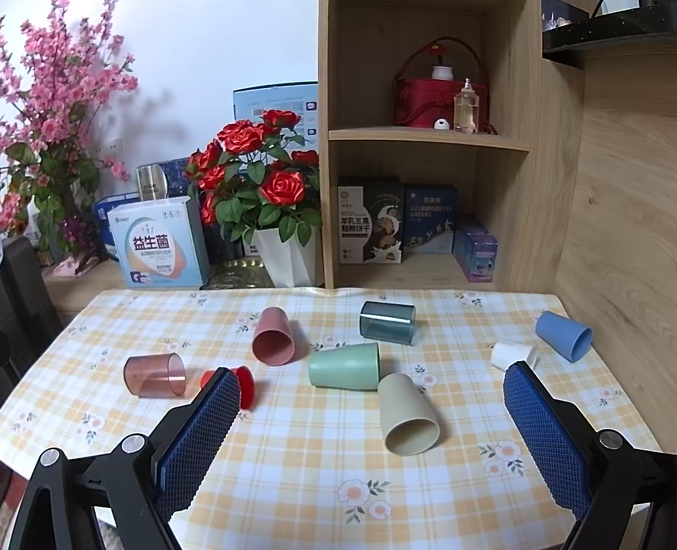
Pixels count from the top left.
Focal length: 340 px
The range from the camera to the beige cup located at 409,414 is 381 millimeters.
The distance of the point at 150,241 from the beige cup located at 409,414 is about 791 millimeters.
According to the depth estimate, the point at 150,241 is 832 millimeters from the camera.
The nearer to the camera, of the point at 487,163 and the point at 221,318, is the point at 221,318.
